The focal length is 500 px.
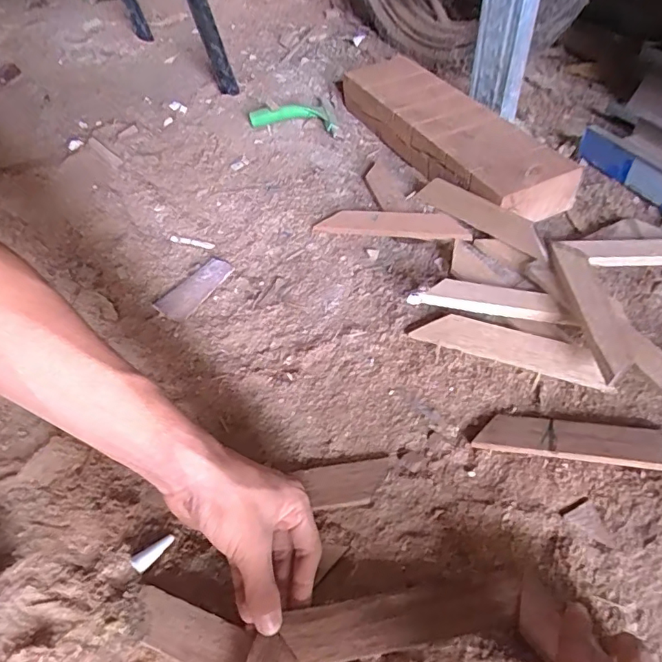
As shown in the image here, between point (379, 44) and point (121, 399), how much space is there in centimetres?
119.7

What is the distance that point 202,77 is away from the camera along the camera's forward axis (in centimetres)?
108.2

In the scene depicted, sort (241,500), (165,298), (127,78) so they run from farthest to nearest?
(127,78)
(165,298)
(241,500)

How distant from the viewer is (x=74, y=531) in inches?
17.31

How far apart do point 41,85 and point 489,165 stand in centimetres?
97.5

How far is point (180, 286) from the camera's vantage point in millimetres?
634

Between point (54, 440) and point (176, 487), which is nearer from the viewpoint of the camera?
point (176, 487)

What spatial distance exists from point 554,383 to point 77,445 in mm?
471

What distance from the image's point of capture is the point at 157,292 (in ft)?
2.076

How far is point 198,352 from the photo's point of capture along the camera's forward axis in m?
0.567

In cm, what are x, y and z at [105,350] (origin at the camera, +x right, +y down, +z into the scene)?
(-15.2, 1.3, 34.0)

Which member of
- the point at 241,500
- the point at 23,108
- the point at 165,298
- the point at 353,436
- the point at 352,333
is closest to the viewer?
the point at 241,500

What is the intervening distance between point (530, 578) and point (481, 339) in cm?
23.2

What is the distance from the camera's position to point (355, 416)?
1.637ft

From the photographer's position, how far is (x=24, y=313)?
31.8 cm

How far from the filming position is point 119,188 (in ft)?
2.574

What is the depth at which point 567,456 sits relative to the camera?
1.435ft

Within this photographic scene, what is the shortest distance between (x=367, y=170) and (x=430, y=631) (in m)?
0.643

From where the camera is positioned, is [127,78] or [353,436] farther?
[127,78]

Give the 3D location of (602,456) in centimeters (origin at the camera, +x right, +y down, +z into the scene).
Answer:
(23.3, 10.7, 43.1)

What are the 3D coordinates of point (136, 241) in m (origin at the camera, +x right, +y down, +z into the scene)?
(-0.271, -0.125, 0.703)

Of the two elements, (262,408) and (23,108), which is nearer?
(262,408)

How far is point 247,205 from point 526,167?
1.269ft
